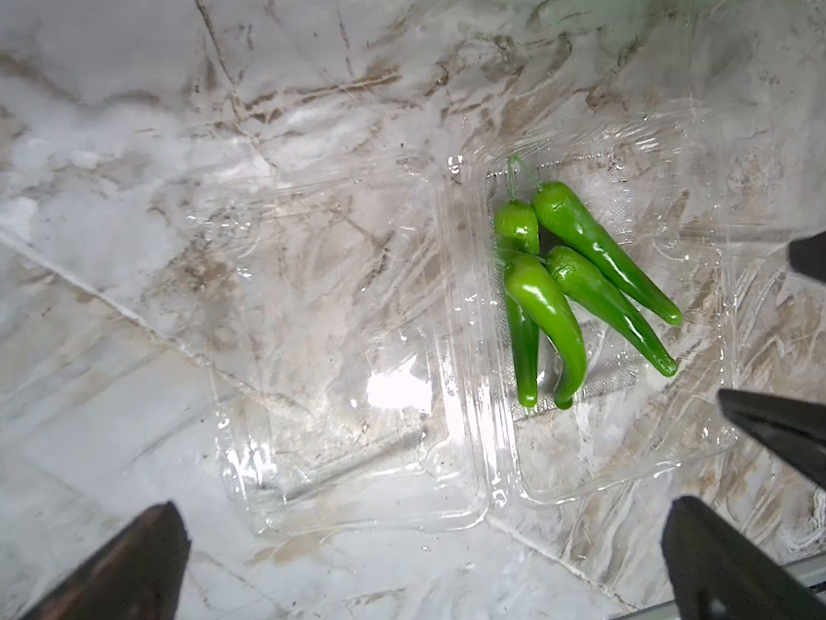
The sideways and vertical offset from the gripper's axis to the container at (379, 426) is 0.026 metres left and 0.115 metres down.
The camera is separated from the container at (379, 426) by 0.267 metres.
